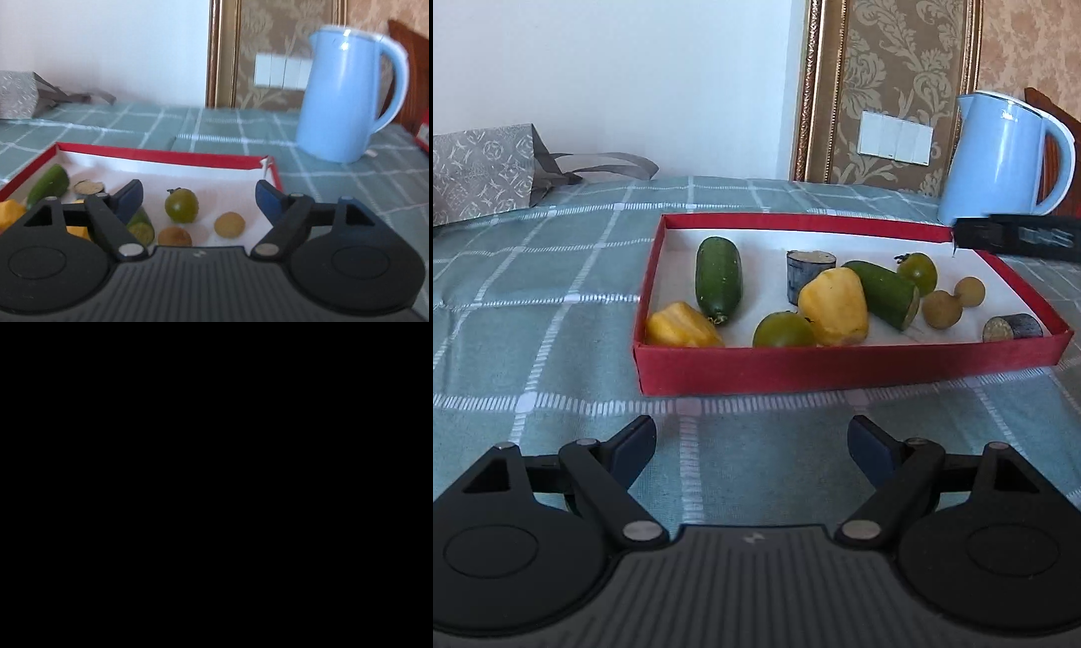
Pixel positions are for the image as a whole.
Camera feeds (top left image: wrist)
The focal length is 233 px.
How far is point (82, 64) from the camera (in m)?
0.744
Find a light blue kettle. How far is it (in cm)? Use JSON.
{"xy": [343, 98], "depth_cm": 34.0}
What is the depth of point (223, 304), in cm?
3.8
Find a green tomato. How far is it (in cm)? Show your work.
Position in the image: (182, 205)
Endpoints: (164, 205), (198, 205)
Size in pixels = 198 − 164 = 34 px
Real size ≈ 3.5 cm
Depth = focal length × real size ÷ size in pixels = 233 × 3.5 ÷ 34 = 24.0 cm
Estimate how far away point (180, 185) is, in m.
0.290
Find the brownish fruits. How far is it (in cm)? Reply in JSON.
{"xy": [230, 225], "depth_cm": 20.7}
